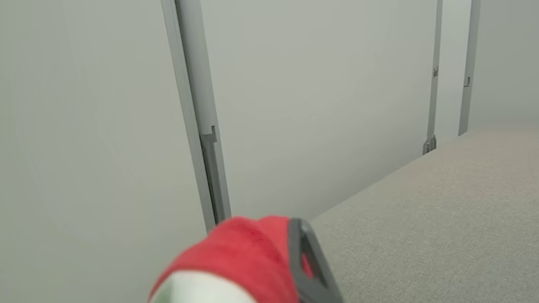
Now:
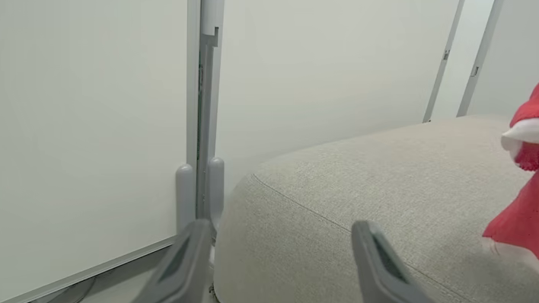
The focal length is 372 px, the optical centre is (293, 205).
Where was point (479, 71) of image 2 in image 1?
[472, 81]
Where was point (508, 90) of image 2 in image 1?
[503, 95]
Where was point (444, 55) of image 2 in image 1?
[434, 72]
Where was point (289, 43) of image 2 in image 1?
[281, 116]
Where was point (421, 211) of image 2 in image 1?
[422, 284]
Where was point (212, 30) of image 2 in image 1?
[209, 129]
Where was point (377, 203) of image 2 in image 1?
[382, 282]
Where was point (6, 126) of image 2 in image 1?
[53, 266]
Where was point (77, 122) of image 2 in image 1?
[110, 244]
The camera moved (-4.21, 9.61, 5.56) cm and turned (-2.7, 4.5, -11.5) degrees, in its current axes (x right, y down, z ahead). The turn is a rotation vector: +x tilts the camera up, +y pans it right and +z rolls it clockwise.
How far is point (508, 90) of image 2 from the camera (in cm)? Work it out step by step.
In image 1: (503, 95)
Lens distortion: small
Without the rotation = (503, 95) rotated by (2.7, -4.5, 11.5) degrees = (487, 121)
Disparity in y = 121 - 90 = 31 px
Pixels from centre = 121 - 205 = -84 px
Depth = (focal length * move down - pixels from centre * move ahead) / disparity = (372 * 9.61 - (-84) * 5.56) / 31 = (3574.92 - (-467.04)) / 31 = 4041.96 / 31 = 130.4 cm
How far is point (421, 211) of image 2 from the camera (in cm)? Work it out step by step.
In image 1: (422, 284)
Lens distortion: small
Without the rotation = (422, 284) rotated by (2.7, -4.5, 11.5) degrees = (373, 285)
Disparity in y = 285 - 211 = 74 px
Pixels from centre = 285 - 205 = 80 px
Depth = (focal length * move down - pixels from centre * move ahead) / disparity = (372 * 9.61 - 80 * 5.56) / 74 = (3574.92 - 444.8) / 74 = 3130.12 / 74 = 42.3 cm
